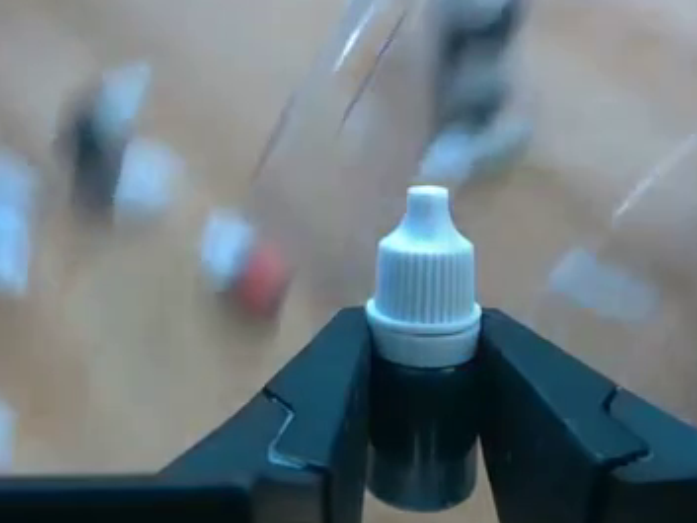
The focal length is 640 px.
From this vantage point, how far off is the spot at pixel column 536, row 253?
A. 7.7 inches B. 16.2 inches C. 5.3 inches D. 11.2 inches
D
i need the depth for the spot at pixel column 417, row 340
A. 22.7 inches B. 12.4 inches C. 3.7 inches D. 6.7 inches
C
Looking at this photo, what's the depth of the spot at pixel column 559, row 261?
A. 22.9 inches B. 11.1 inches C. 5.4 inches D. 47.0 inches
B
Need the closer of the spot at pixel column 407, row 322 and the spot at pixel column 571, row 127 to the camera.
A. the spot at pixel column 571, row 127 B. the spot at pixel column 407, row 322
B
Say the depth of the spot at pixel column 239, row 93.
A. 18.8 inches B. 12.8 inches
B
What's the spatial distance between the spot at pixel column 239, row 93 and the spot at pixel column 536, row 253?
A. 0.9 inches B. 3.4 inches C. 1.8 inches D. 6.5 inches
D
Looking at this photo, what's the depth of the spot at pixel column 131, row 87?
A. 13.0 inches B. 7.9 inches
A
